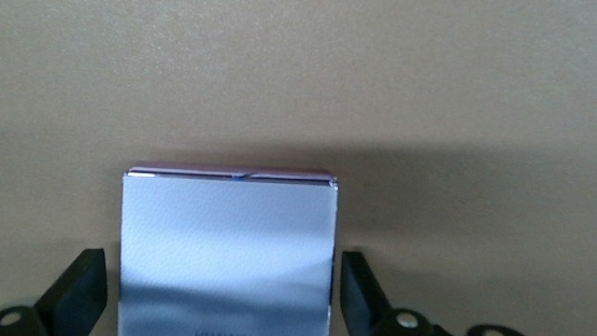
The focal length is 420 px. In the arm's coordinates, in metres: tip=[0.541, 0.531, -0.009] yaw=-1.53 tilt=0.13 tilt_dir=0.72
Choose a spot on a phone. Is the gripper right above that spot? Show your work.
Phone: at (226, 265)
Spot straight below the gripper: (228, 263)
Error right in the image ~ 0.003 m
Error up in the image ~ 0.010 m
Image right, in the arm's axes = (cos(yaw), sin(yaw)) = (cos(-1.53), sin(-1.53)) = (0.041, -0.999)
Image up, in the arm's axes = (-sin(yaw), cos(yaw)) = (0.999, 0.041)
Move = error right * image right + error up * image up = 0.003 * (0.041, -0.999) + 0.010 * (0.999, 0.041) = (0.010, -0.003) m
Goal = tip + move = (0.541, 0.531) + (0.010, -0.003) = (0.551, 0.528) m
Distance to move = sqrt(0.010**2 + (-0.003)**2) = 0.010 m
Lined up (within 0.02 m)? 0.010 < 0.02, so yes
